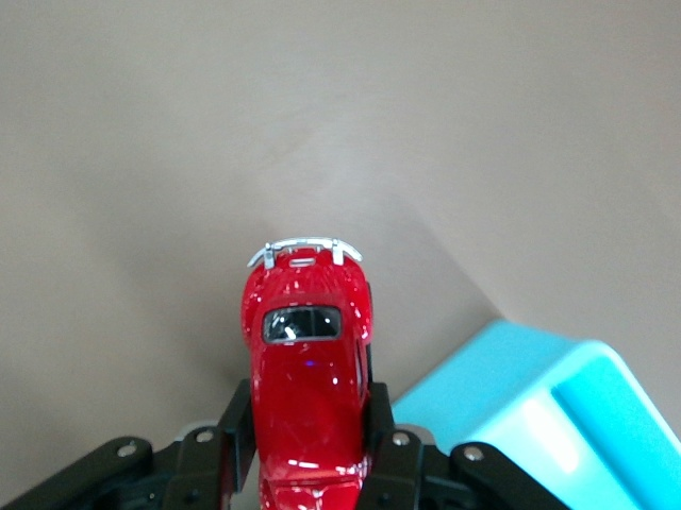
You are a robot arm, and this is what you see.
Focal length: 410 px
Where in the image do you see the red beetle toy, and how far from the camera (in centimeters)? (306, 373), 12.4 cm
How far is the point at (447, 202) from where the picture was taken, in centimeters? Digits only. 29.4
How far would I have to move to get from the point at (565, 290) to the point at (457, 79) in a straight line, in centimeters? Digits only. 17.5
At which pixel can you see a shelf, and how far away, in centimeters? Not in this picture.
